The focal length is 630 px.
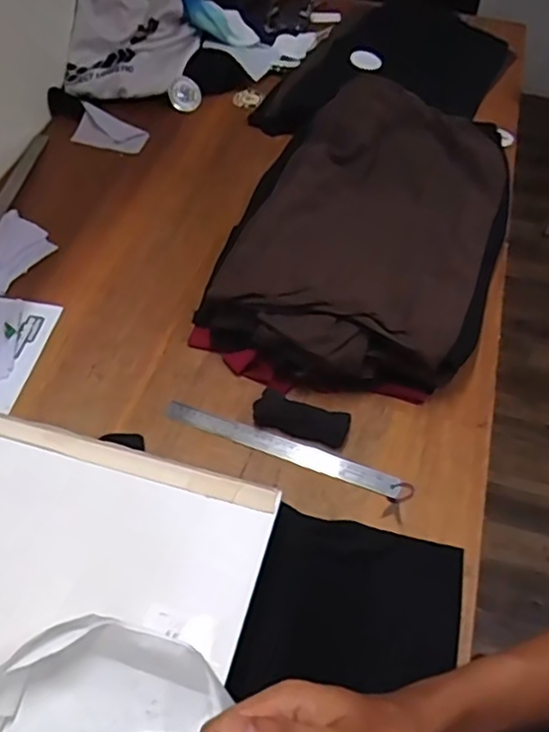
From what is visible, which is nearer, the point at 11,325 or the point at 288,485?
the point at 288,485

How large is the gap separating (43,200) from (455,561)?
87.6 centimetres

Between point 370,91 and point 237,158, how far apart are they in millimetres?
274

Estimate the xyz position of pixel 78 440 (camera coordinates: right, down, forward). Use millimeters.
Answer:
(-197, 75, 633)

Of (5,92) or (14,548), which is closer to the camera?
(14,548)

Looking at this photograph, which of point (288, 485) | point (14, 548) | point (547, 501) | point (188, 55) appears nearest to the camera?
point (14, 548)

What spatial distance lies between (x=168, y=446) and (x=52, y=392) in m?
0.200

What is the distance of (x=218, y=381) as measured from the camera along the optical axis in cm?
88.2

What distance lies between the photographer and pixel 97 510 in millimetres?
594

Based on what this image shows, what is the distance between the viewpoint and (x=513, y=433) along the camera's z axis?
171.8cm

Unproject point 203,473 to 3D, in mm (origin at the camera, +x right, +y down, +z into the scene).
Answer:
(-70, 106, 618)

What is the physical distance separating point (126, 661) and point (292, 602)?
0.741 feet

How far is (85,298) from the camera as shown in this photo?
96.8cm

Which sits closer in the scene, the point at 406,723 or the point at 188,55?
the point at 406,723

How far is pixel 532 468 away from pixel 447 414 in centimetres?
96.8

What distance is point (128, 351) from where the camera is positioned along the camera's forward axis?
92.2 cm

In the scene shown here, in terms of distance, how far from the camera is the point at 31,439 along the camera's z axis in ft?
2.077

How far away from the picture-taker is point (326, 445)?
0.816 meters

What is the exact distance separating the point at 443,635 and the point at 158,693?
13.08 inches

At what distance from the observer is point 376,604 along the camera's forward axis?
2.209ft

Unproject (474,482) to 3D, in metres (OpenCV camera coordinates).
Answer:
(0.256, 0.150, 0.792)

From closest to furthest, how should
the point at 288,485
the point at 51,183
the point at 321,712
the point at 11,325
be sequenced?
the point at 321,712 → the point at 288,485 → the point at 11,325 → the point at 51,183

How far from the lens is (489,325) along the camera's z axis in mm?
974
